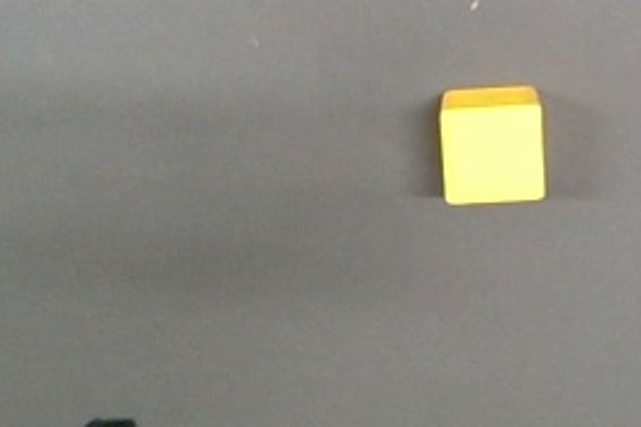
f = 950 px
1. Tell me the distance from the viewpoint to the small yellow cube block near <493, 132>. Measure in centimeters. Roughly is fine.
48
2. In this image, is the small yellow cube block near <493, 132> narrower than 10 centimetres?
yes
